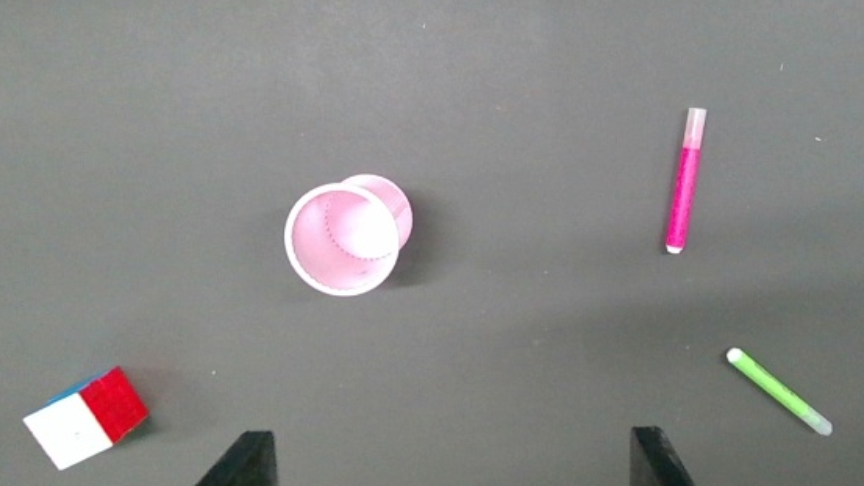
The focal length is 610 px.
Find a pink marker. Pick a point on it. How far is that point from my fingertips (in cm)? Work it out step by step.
Where the fingertips would meet: at (455, 468), depth ≈ 16.4 cm
Pink marker: at (696, 116), depth ≈ 54.1 cm
Forward = object depth - fingertip depth = 54.1 - 16.4 = 37.7 cm
Right of the fingertips ≈ 19.1 cm
Down from the fingertips ≈ -17.2 cm
Distance = sqrt(forward^2 + right^2 + down^2) = sqrt(37.7^2 + 19.1^2 + (-17.2)^2) = 45.6 cm
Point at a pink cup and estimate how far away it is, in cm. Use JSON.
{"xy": [349, 228], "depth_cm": 56.1}
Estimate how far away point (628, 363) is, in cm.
59.7
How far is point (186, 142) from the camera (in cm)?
55.6
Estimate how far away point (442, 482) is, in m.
0.627
